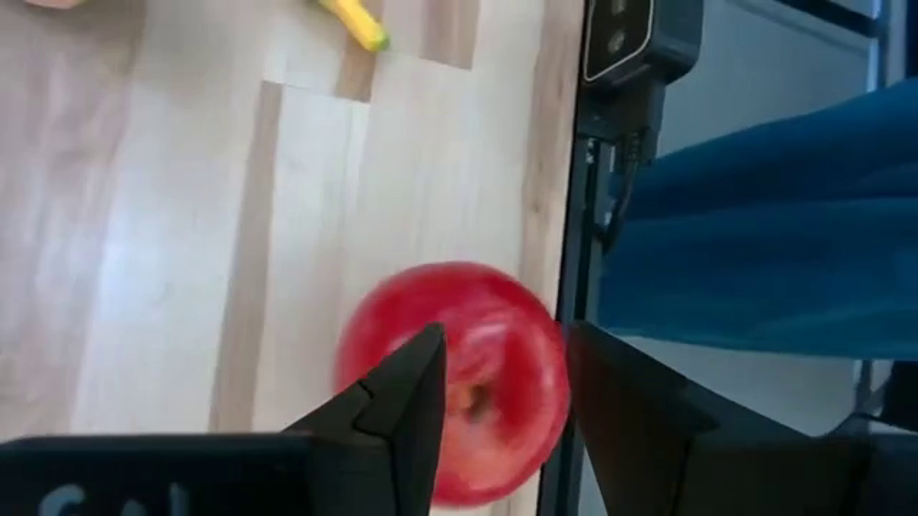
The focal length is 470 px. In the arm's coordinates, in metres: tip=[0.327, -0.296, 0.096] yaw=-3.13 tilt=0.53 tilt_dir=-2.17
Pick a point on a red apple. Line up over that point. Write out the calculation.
Red apple: at (459, 376)
Where the gripper would land: (461, 333)
Gap right in the picture ~ 0.000 m
Gap up in the picture ~ -0.013 m
Picture right, in the arm's axes = (cos(yaw), sin(yaw)) = (cos(-3.13), sin(-3.13)) = (-1.000, -0.012)
Picture up, in the arm's axes = (-sin(yaw), cos(yaw)) = (0.012, -1.000)
Move = gap right * picture right + gap up * picture up = 0.000 * (-1.000, -0.012) + (-0.013) * (0.012, -1.000) = (0.000, 0.013) m
Goal = tip + move = (0.327, -0.296) + (0.000, 0.013) = (0.327, -0.283) m
Length of the move = sqrt(0.000**2 + 0.013**2) = 0.013 m
Already lined up (within 0.02 m)? 0.013 < 0.02, so yes
